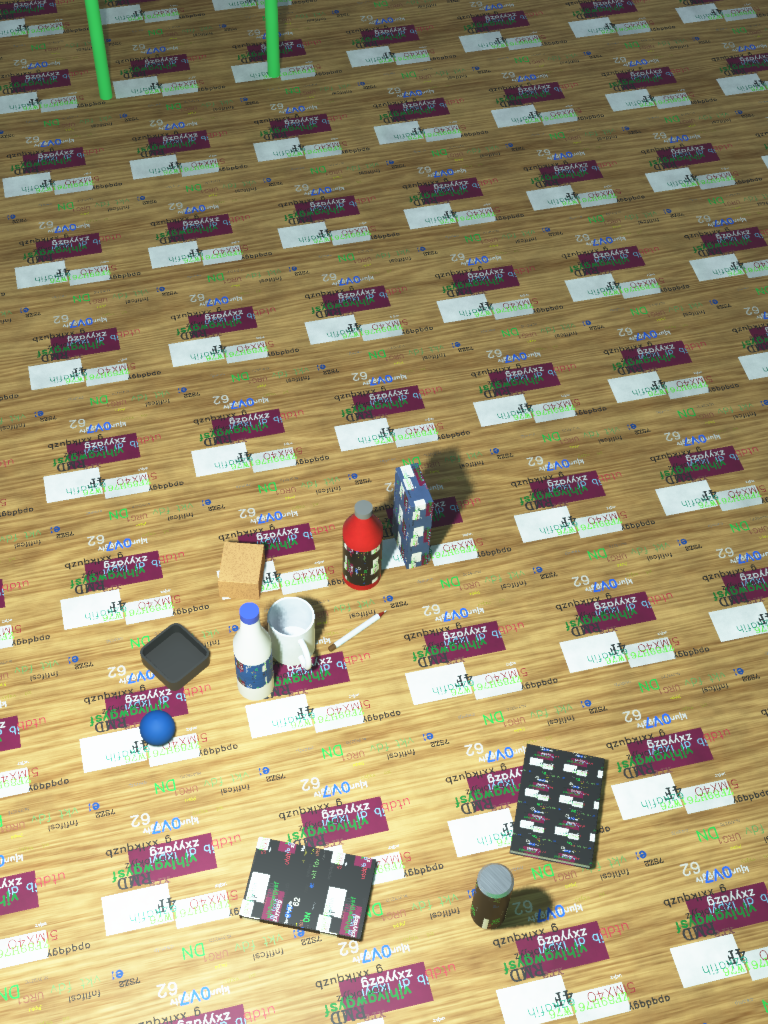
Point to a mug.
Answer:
(292, 631)

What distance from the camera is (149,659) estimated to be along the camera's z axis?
2.432 meters

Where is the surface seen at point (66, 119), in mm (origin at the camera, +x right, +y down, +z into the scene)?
(-696, -861, 3214)

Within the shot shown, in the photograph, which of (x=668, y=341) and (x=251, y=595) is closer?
(x=251, y=595)

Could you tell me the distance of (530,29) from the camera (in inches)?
135.62

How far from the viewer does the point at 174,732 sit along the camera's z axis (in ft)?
7.647

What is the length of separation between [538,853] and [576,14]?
6.957 feet

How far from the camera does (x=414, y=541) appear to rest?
2.488 m

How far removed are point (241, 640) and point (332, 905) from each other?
0.422 metres

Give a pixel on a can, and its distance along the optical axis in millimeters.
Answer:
(492, 895), 2078 millimeters

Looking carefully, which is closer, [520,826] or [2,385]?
[520,826]

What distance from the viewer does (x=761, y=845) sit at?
227.4 centimetres

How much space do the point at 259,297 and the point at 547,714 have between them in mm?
1056

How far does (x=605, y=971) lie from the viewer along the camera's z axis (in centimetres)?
215.3

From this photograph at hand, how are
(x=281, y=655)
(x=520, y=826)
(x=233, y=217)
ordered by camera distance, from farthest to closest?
1. (x=233, y=217)
2. (x=281, y=655)
3. (x=520, y=826)

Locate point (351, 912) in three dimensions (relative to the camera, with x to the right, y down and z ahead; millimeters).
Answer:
(-48, 596, 2181)

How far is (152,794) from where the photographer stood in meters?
2.295

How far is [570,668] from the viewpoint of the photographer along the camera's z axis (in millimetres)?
2448

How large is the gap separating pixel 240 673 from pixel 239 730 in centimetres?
9.8
